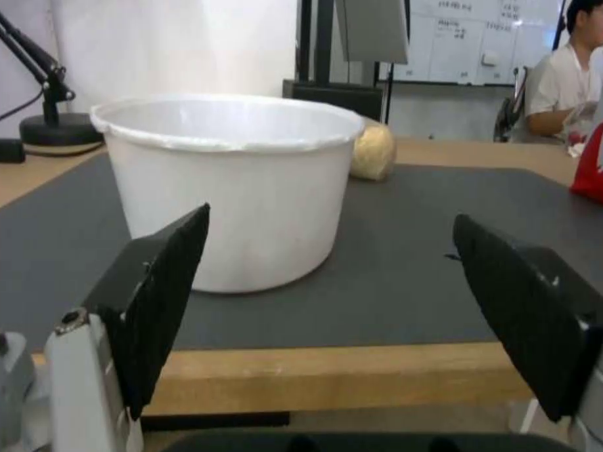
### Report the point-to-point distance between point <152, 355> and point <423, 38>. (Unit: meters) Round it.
2.99 meters

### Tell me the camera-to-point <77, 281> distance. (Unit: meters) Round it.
0.23 meters

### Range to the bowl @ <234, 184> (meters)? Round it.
0.19 meters

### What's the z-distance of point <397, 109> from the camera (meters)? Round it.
2.94 meters

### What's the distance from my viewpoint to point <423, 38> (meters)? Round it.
2.61 meters

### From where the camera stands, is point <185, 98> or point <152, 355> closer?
point <152, 355>

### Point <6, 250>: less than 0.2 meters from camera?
no

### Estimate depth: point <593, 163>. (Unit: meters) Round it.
0.46 meters

